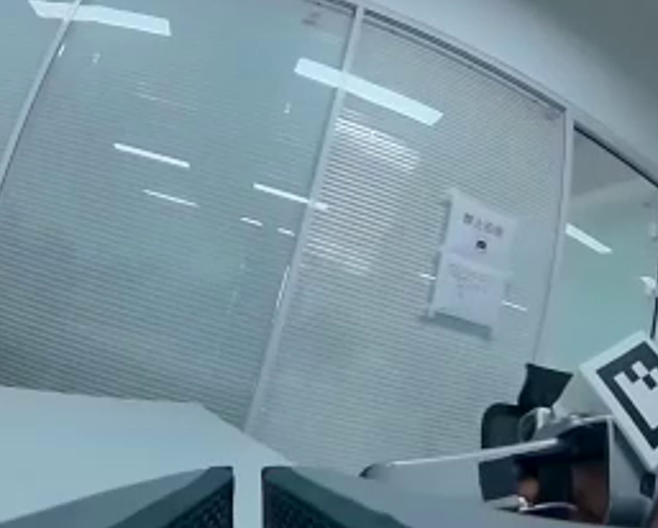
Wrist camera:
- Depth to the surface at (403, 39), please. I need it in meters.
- Roughly 1.520 m from the viewpoint.
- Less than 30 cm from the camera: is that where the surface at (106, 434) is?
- Nope
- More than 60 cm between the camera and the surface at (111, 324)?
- Yep
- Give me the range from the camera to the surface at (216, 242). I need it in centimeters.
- Looks like 121.8 cm.
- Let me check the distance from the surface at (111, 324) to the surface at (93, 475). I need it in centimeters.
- My estimate is 70.2 cm.
